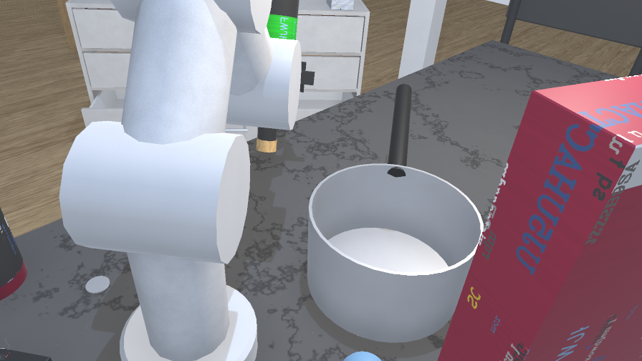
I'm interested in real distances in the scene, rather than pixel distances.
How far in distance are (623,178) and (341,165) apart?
0.50 m

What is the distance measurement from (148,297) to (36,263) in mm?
242

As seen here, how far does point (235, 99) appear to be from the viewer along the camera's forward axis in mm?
416

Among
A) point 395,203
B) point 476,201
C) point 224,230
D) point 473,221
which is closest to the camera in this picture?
point 224,230

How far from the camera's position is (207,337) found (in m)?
0.36

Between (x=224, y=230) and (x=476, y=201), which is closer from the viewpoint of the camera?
(x=224, y=230)

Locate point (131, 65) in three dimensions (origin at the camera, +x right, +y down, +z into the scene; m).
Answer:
(-0.123, -0.074, 0.295)

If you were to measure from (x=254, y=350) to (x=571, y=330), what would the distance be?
0.822ft

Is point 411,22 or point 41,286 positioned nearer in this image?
point 41,286

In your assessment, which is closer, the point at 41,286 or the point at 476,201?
the point at 41,286

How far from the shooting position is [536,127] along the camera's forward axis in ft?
0.74

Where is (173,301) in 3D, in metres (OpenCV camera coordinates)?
(-0.106, 0.086, 0.325)

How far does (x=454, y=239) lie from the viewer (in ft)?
1.64

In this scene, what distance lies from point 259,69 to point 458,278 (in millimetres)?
256

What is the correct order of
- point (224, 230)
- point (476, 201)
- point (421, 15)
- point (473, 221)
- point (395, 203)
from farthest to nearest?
point (421, 15), point (476, 201), point (395, 203), point (473, 221), point (224, 230)

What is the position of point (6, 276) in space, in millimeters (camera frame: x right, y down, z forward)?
(-306, 94, 444)

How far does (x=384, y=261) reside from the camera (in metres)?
0.52

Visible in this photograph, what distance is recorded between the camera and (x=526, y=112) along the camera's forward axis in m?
0.23

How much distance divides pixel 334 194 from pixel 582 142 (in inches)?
12.72

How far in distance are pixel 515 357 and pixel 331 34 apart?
4.255ft

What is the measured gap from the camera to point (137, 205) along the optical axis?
0.875 feet

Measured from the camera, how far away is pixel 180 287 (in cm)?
31.8

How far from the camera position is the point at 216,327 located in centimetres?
36.7
